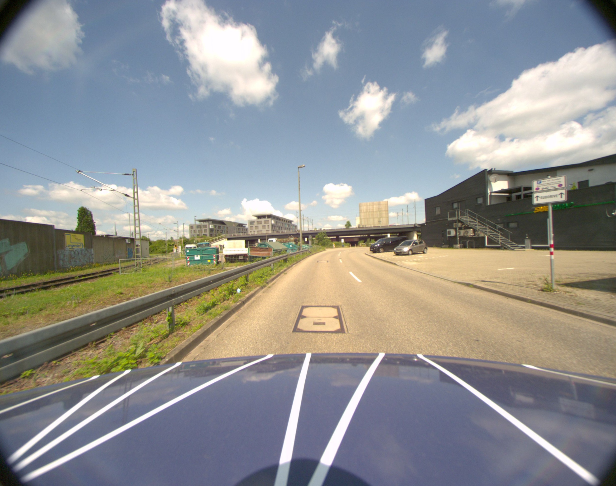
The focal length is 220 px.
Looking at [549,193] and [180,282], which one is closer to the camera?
[549,193]

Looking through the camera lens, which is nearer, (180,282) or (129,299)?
(129,299)

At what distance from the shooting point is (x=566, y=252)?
1760 cm

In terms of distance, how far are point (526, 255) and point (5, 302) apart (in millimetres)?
31427

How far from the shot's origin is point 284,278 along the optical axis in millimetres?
10390

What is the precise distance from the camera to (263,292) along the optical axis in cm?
756

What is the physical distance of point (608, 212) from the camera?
50.6 feet

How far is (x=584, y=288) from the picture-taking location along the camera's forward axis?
260 inches

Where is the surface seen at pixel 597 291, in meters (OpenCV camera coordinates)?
(8.39, 1.33, 6.30)

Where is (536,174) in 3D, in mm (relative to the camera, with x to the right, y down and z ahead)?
(22945, -7191, 21891)

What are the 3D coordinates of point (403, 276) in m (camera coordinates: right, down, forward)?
(4.83, 1.57, 11.05)

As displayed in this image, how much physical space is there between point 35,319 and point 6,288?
11.0 meters

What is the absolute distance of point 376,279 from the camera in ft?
33.3

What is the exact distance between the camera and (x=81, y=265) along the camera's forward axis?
69.3ft

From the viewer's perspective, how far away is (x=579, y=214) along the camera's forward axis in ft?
55.0

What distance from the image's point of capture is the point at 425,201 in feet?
106

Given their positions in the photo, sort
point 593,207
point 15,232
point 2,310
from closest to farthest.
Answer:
point 2,310, point 15,232, point 593,207

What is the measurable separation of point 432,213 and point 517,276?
2483 cm

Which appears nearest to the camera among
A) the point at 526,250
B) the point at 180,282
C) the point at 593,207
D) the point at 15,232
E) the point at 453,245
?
the point at 180,282

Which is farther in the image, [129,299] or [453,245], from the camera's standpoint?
[453,245]

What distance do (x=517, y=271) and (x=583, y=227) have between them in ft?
42.3

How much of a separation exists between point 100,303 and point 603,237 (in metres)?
29.7

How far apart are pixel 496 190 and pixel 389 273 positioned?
21.6m
